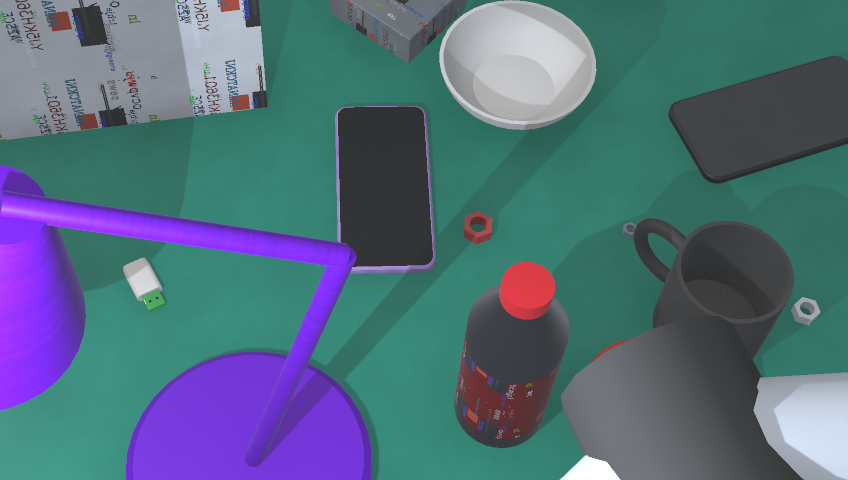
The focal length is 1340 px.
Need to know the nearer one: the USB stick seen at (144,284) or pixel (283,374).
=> pixel (283,374)
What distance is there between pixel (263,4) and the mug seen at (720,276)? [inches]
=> 16.3 inches
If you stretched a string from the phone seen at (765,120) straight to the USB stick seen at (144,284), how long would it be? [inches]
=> 18.7 inches
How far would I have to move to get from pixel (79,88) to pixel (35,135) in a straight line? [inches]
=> 2.5 inches
